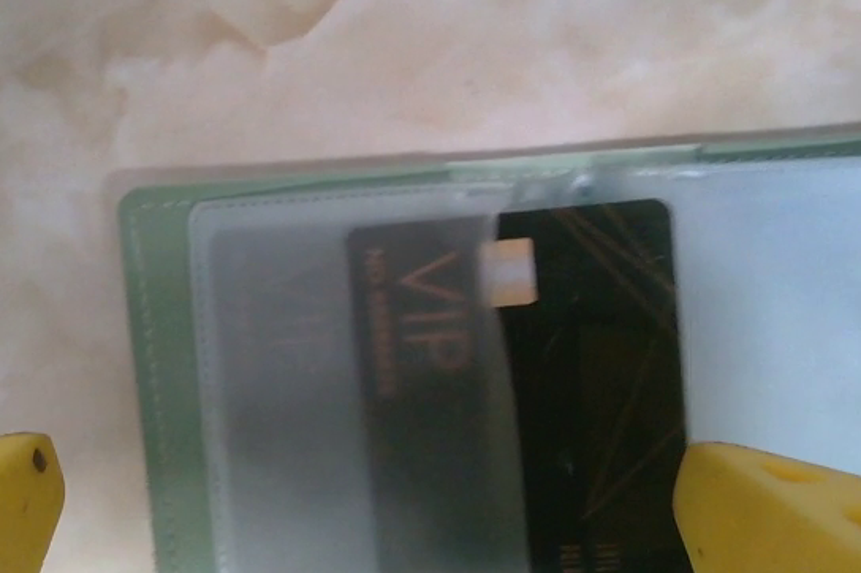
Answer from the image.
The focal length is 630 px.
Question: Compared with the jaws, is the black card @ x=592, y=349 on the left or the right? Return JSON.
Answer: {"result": "right"}

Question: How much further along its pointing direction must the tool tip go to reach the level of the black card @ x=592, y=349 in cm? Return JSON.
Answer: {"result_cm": 2.2}

